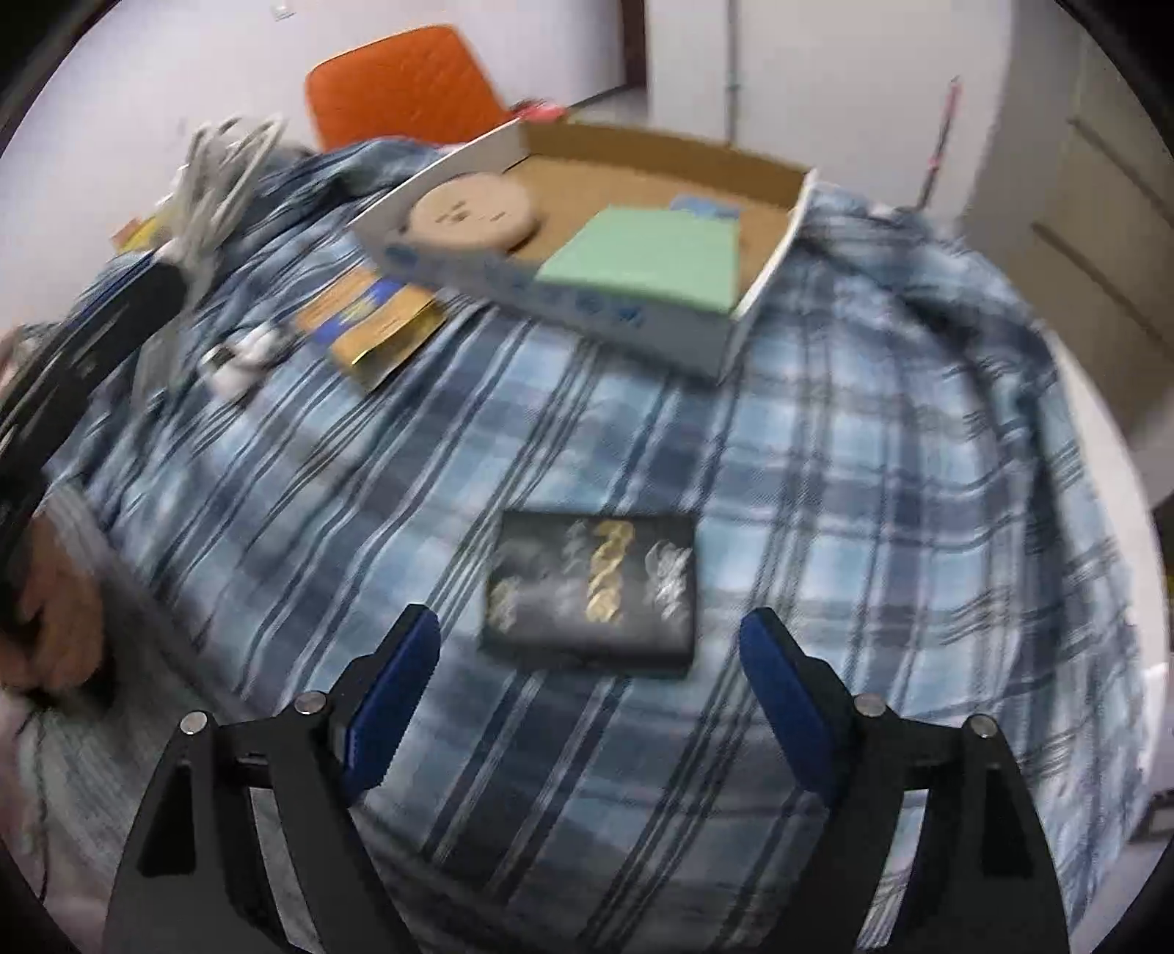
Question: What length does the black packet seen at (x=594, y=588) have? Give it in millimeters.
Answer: Somewhere around 63 mm.

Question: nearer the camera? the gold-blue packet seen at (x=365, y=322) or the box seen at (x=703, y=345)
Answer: It looks like the box is nearer.

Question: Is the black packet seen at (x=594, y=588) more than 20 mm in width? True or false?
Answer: True

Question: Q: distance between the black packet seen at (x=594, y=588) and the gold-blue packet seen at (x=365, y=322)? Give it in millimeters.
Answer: The distance is about 173 mm.

